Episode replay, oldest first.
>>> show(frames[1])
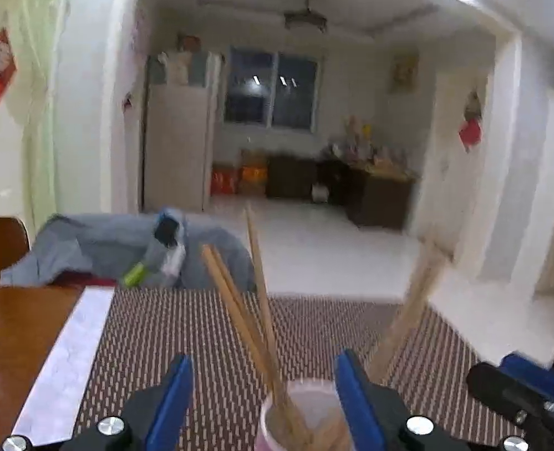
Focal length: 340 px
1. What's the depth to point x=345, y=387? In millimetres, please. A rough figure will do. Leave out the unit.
103
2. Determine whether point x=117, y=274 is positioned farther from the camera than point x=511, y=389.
yes
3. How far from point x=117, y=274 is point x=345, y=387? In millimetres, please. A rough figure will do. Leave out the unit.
630
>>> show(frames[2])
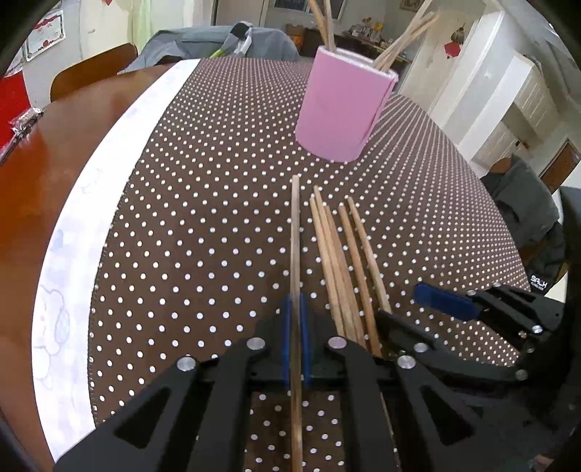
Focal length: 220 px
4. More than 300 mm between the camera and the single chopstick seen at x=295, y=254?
no
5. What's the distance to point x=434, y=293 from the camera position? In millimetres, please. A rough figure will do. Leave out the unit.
142
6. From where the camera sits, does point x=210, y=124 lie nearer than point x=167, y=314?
no
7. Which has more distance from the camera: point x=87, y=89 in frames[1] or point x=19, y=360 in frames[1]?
point x=87, y=89 in frames[1]
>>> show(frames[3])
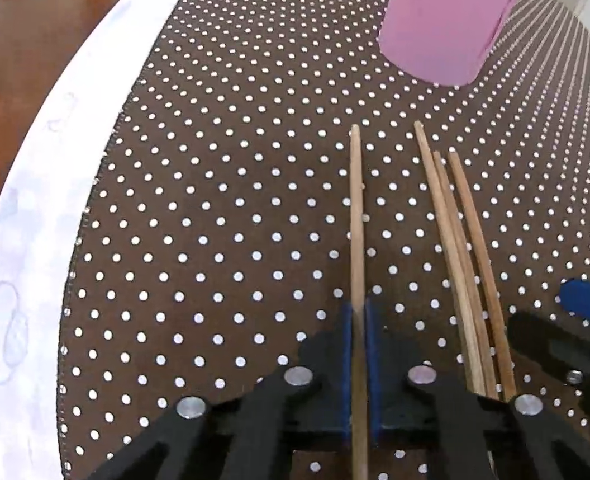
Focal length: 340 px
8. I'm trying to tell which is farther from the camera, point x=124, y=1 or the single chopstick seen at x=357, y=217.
point x=124, y=1
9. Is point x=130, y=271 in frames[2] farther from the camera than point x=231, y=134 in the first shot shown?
no
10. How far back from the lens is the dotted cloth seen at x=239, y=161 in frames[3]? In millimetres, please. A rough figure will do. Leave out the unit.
160
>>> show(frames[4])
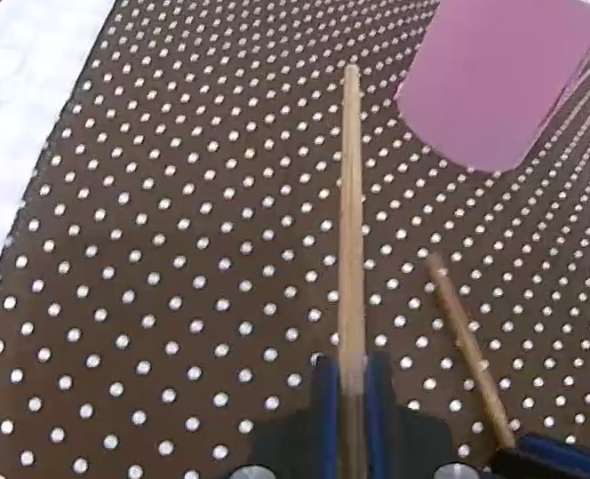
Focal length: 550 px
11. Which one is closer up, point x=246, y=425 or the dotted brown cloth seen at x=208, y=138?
point x=246, y=425
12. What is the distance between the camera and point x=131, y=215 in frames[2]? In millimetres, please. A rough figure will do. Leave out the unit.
148
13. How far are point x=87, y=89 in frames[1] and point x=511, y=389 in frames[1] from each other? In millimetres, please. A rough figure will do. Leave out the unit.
2397
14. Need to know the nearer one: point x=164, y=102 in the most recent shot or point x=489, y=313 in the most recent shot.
point x=489, y=313 in the most recent shot
